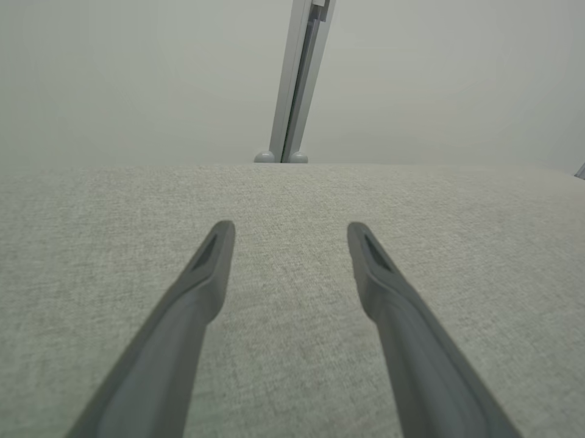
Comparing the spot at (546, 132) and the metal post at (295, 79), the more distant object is the spot at (546, 132).
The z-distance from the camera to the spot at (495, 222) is 21.9 centimetres.
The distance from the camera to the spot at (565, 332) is 14.4 centimetres.
